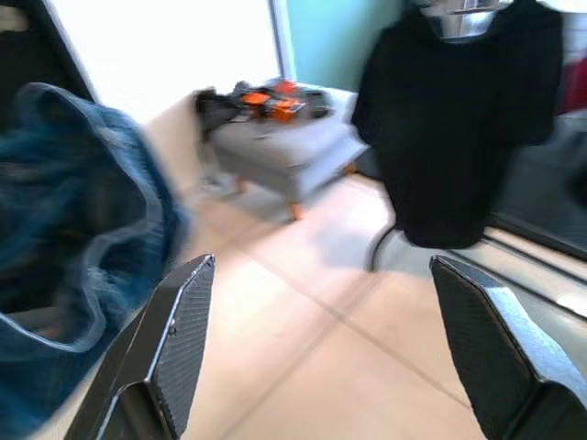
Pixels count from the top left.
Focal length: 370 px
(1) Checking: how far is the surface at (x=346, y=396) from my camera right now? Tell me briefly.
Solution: Approximately 0.914 m.
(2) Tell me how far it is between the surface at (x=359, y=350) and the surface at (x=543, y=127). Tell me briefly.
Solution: Approximately 0.679 m.
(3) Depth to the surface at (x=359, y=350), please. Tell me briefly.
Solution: That's 0.992 m.
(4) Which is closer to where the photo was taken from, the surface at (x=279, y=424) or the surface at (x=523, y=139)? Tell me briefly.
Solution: The surface at (x=523, y=139) is closer to the camera.
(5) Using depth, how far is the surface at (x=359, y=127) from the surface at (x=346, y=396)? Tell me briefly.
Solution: Around 0.656 m, point to point.
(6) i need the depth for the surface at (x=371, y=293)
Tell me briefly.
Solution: That's 1.116 m.
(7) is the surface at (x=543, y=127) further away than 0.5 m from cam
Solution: yes
